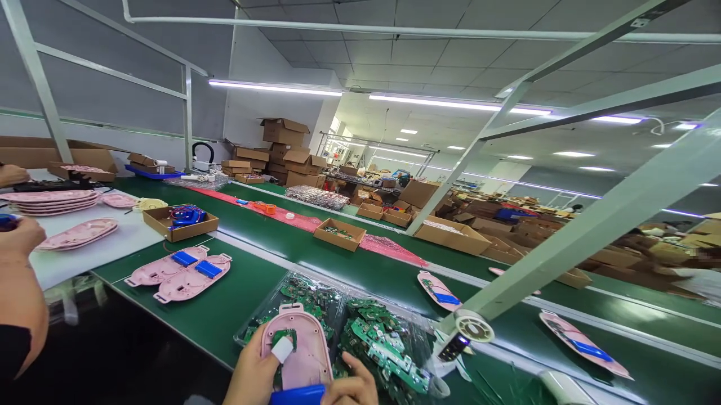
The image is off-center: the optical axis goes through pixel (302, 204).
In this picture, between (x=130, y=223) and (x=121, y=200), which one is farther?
(x=121, y=200)

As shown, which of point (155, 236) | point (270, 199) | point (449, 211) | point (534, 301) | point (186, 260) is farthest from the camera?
point (449, 211)

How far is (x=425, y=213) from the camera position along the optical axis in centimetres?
109.0

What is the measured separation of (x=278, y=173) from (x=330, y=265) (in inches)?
92.37

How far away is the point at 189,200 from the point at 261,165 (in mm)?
1965

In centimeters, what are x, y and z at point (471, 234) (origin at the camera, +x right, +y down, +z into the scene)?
(116.0, 27.6, 121.5)

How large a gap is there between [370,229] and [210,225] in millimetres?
993

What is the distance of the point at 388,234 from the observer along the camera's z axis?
118.4cm

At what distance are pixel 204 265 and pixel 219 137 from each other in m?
2.933

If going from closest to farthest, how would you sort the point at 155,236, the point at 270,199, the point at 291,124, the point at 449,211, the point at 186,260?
1. the point at 186,260
2. the point at 155,236
3. the point at 270,199
4. the point at 291,124
5. the point at 449,211

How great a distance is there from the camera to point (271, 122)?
104.11 inches

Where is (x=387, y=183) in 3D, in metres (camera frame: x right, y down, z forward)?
(1.724, -0.549, 3.587)

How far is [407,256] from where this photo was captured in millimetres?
849

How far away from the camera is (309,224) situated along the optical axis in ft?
3.203

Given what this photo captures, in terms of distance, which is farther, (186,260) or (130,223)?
(130,223)

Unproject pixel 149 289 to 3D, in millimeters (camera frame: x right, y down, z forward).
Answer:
(-393, 292, 453)

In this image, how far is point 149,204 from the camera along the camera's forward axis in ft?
2.521

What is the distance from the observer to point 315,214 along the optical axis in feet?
4.633

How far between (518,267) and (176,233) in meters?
0.942

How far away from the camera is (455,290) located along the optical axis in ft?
2.136

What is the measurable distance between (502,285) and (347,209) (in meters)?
1.077

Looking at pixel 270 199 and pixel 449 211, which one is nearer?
pixel 270 199

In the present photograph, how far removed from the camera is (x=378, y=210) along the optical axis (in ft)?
4.553
